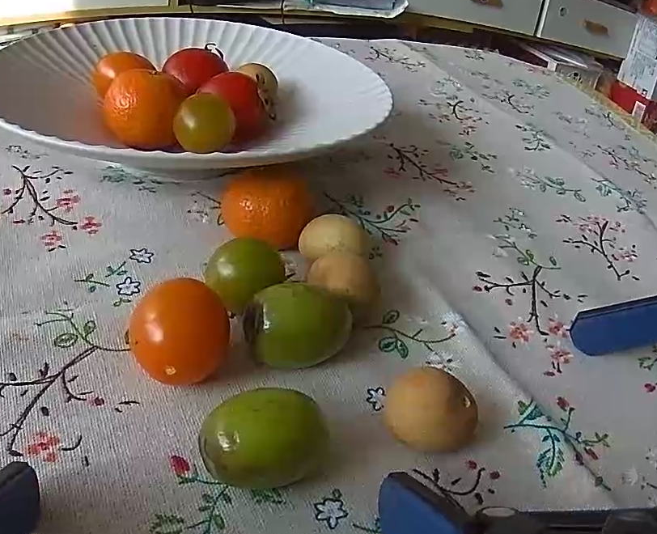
Which object lies further away from the lens, the orange tomato seen at (180, 331) or point (417, 240)?
Point (417, 240) is further away.
Which sits closer to the camera, the tan round fruit seen at (430, 408) or the yellow-green tomato seen at (205, 123), in this frame?
The tan round fruit is closest.
Please report the distance between the lens and the white ribbed bowl seen at (33, 103). (Unit: inches)
10.4 inches or so.
distance camera the green jujube-like fruit seen at (298, 325)
(Unit: inches)
About 7.3 inches.
Checking: how far is the mandarin seen at (268, 208) from my camera right now (inches)?
9.2 inches.
What's the 3D distance the white ribbed bowl seen at (33, 103) to the green jujube-like fruit seen at (298, 325) (inches)?
Roughly 7.3 inches in a straight line.
